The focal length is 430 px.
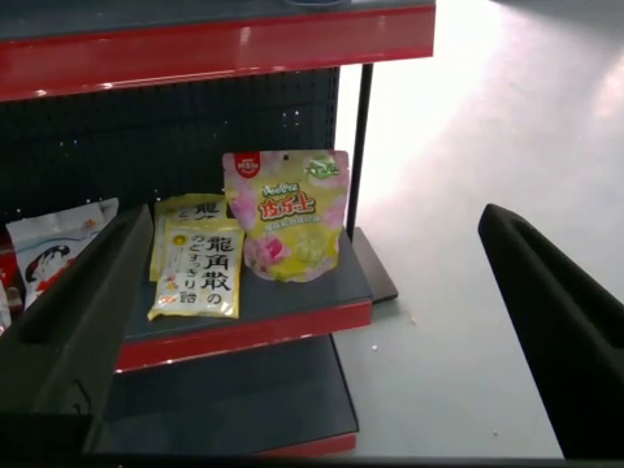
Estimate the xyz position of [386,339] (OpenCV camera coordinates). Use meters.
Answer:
(0.196, 0.280, 1.147)

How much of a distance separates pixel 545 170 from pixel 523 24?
1285 mm

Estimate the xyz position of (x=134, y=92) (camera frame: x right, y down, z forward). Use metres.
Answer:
(-0.278, -0.222, 0.656)

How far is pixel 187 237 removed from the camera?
70.4 centimetres

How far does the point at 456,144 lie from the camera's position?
5.702 ft

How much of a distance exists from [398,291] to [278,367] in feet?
1.46

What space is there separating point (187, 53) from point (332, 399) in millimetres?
823

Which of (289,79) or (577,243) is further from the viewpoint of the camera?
(577,243)

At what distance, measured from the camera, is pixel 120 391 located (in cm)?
93.2

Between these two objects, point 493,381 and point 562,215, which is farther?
point 562,215

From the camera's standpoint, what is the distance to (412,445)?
971 millimetres

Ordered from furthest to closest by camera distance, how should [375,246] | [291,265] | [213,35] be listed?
[375,246]
[291,265]
[213,35]

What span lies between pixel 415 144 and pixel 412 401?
1.03 metres

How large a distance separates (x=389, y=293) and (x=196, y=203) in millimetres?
689

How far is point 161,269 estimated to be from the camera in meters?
0.66

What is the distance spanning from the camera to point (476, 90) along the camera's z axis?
2.00m

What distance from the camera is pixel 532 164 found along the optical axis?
1.69 m

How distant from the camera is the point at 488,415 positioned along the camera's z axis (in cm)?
103.1

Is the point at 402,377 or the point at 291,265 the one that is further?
the point at 402,377

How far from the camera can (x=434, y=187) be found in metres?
1.57

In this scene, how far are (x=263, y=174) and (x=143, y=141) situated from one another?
0.862 feet

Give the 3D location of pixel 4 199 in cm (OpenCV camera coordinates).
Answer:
(-54.2, -6.1, 72.0)

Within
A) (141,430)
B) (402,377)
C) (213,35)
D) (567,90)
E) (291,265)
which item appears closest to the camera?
(213,35)
